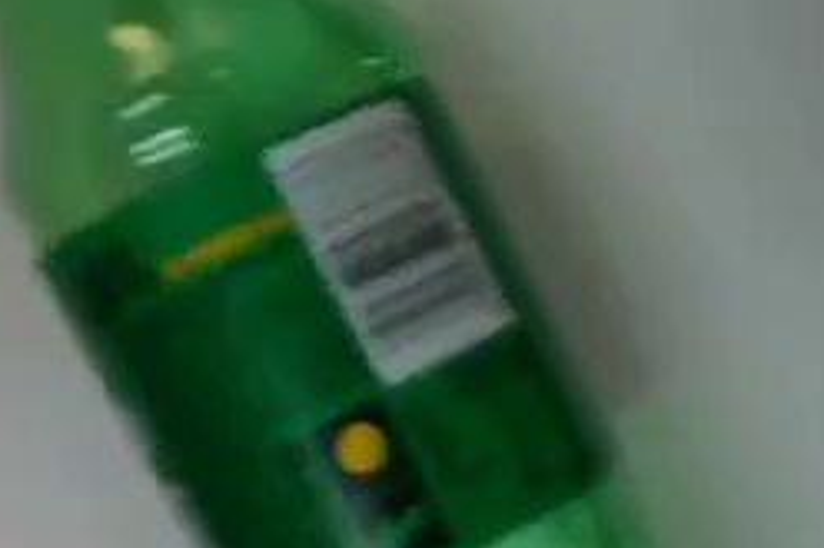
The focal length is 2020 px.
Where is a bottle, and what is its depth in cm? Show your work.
Position in the image: (340, 406)
Opposite edges: (151, 464), (516, 260)
Span in pixels = √((516 − 151)² + (464 − 260)²) = 418 px
Physical span ≈ 5.8 cm
Distance = focal length × physical span ÷ span in pixels = 2020 × 5.8 ÷ 418 = 28.0 cm
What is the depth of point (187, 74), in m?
0.269
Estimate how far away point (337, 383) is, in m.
0.268
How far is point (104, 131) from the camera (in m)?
0.270
